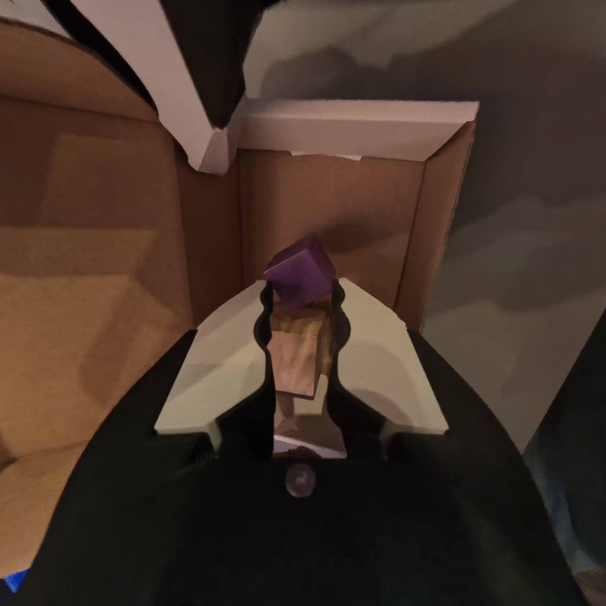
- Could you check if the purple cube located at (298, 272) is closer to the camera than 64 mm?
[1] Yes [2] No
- [2] No
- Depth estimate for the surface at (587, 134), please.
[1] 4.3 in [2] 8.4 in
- [1] 4.3 in
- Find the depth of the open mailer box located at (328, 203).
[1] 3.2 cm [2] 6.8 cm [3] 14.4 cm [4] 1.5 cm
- [3] 14.4 cm
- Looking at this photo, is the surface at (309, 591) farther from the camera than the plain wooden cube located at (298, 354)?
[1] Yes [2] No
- [2] No
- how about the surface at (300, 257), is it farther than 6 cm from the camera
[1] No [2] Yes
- [2] Yes
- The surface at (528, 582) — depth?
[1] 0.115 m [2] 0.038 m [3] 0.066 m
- [2] 0.038 m
